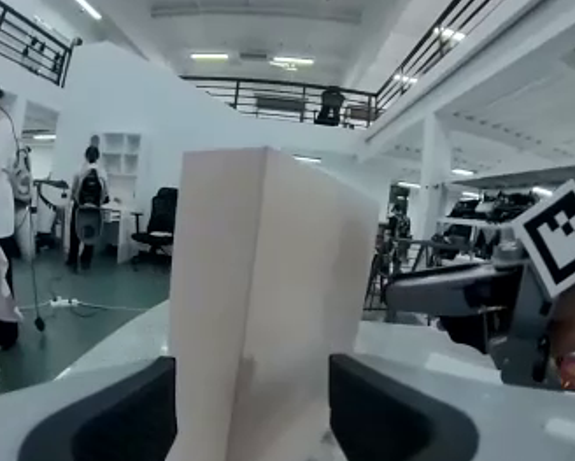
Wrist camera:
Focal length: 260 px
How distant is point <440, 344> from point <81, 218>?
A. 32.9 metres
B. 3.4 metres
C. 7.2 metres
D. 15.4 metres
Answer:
B.
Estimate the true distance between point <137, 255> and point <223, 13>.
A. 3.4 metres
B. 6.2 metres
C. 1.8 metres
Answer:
B.
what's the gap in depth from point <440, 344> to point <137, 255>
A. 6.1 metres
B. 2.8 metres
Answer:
B.
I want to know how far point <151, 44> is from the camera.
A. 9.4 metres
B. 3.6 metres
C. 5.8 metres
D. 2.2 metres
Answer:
C.
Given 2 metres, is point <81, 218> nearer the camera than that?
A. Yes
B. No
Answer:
B.
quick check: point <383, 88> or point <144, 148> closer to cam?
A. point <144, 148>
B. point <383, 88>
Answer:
A.
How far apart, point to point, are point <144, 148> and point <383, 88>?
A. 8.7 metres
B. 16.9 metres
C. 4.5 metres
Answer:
C.
